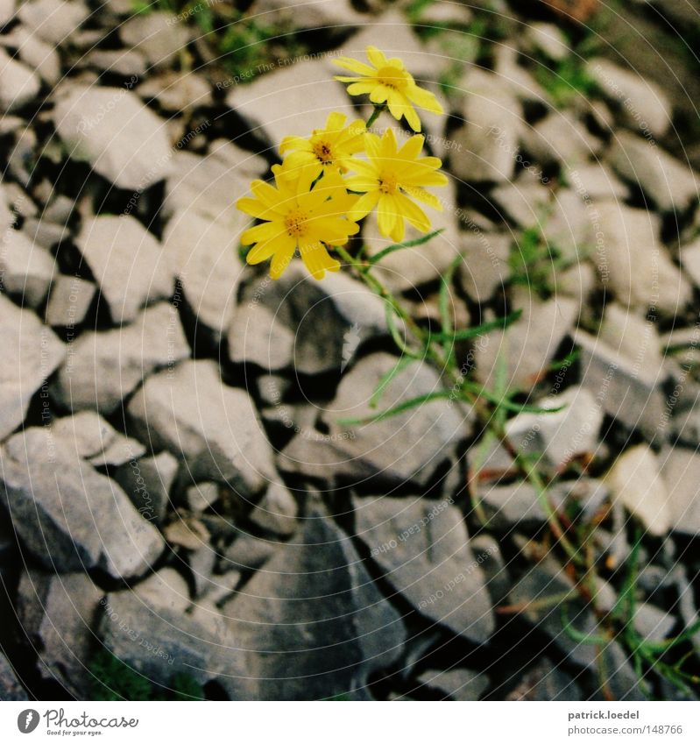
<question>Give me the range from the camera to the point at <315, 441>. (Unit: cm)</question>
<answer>The depth is 20.7 cm.</answer>
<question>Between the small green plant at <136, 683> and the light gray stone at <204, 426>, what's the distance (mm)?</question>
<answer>Best guess: 69 mm.</answer>
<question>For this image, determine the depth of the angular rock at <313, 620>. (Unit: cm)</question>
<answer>The angular rock at <313, 620> sits about 20.5 cm away.</answer>
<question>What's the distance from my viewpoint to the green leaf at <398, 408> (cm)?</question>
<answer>Roughly 19.7 cm from the viewpoint.</answer>
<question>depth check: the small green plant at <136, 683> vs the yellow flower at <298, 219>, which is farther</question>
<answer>I think the small green plant.</answer>
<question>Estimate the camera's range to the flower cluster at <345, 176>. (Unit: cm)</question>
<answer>Depth: 17.7 cm.</answer>
